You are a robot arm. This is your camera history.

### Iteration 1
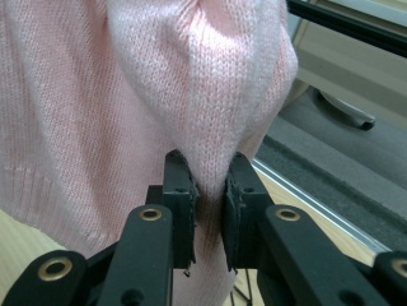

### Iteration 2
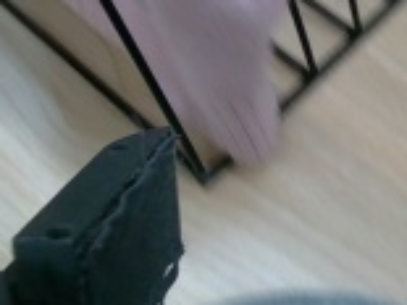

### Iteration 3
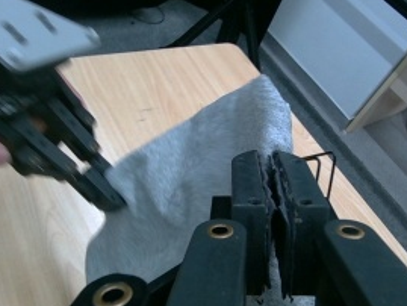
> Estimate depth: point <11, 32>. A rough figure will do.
I'd say 8 in.
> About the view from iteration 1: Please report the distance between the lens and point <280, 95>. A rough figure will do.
It's about 4 in away.
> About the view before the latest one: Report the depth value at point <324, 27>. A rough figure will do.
I'd say 10 in.
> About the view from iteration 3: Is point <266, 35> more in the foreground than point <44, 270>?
no
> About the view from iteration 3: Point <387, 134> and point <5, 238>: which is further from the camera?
Looks like point <387, 134>.
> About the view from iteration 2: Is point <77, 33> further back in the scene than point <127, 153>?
yes
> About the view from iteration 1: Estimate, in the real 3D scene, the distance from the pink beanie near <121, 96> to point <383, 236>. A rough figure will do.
Straight line: 55 in.
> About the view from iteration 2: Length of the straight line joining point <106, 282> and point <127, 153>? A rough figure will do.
About 1 in.
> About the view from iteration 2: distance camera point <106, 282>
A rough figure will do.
Looks like 3 in.
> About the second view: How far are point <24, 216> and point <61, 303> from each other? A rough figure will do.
Close to 6 in.
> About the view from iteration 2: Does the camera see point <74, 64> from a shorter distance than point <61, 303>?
no
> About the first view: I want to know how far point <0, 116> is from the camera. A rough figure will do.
Its depth is about 4 in.
